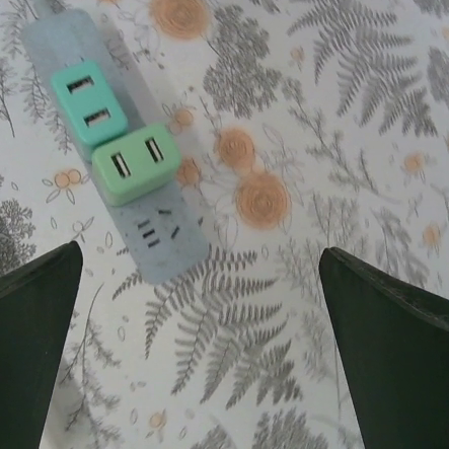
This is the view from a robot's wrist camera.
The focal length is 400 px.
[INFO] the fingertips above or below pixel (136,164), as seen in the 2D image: below
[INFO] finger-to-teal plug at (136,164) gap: 0.066 meters
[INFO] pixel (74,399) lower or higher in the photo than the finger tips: lower
